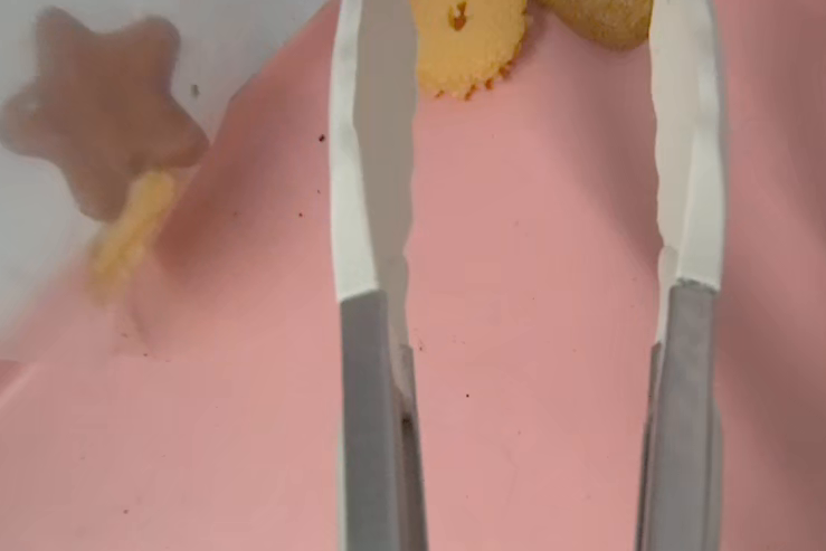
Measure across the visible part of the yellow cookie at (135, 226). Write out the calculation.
Actual size ~ 4.5 cm
Edges: (93, 290), (174, 170)
Size in the image = sqrt((174 - 93)**2 + (290 - 170)**2) = 145 px
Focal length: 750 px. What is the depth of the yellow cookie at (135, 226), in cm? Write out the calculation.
Distance = focal length * actual size / size in the image = 750 * 4.5 / 145 = 23.3 cm
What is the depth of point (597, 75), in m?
0.225
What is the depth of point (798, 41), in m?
0.218
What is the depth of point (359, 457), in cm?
8.9
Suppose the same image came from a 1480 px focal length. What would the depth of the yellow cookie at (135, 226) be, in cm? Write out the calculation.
Distance = focal length * actual size / size in the image = 1480 * 4.5 / 145 = 45.9 cm
